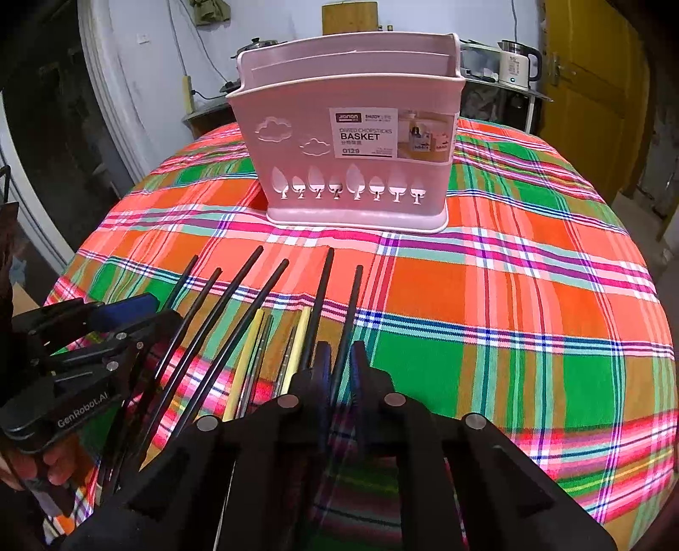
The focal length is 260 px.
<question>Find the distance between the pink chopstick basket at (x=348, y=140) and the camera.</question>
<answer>Roughly 0.139m.</answer>
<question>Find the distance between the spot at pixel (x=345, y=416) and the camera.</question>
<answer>Roughly 0.109m.</answer>
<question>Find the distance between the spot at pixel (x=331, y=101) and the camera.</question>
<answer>Roughly 0.118m.</answer>
